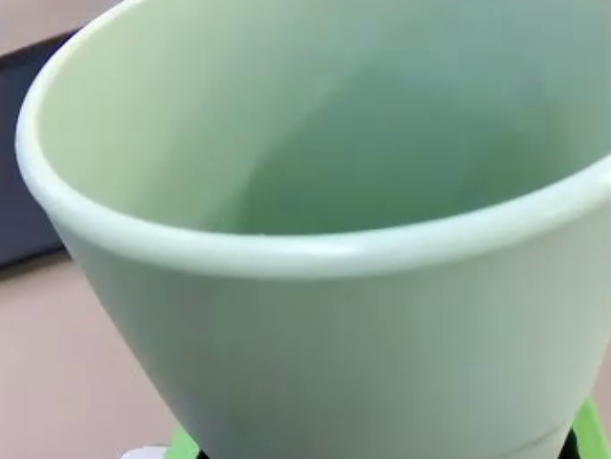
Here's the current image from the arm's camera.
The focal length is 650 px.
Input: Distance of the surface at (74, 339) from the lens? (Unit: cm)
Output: 34.1 centimetres
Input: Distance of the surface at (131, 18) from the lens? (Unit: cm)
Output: 9.7 centimetres
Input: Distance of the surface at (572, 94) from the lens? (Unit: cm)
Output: 9.7 centimetres
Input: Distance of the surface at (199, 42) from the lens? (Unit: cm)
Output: 10.8 centimetres
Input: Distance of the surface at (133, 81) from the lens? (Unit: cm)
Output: 10.0 centimetres
